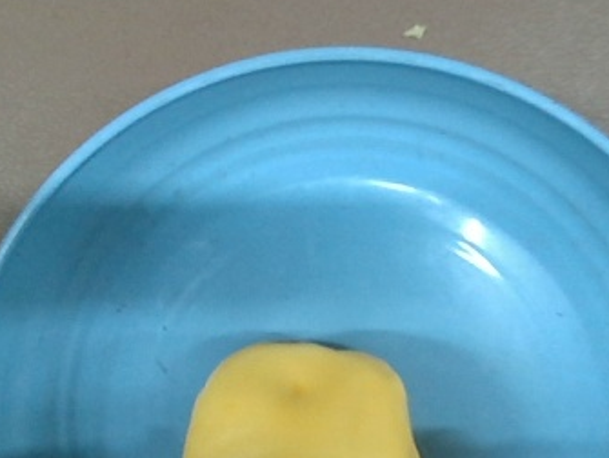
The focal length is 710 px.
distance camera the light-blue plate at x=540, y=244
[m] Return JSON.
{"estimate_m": 0.176}
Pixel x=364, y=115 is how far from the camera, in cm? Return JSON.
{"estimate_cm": 17.6}
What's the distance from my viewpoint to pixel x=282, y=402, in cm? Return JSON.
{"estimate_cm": 15.1}
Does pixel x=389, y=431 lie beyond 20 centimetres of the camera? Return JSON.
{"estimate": false}
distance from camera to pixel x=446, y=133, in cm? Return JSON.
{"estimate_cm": 17.4}
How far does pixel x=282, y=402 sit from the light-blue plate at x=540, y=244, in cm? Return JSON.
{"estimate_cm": 7.7}
